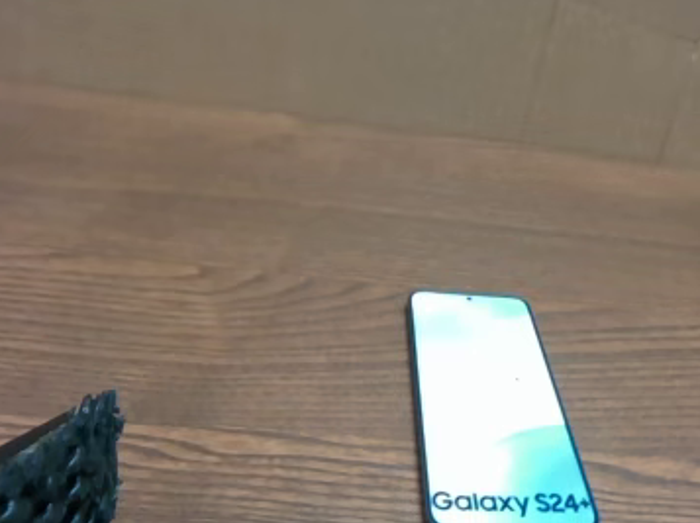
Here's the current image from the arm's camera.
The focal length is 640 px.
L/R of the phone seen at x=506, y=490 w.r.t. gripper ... Right.
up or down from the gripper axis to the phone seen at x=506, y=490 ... Down.
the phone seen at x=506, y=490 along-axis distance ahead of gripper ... 4.9 inches.
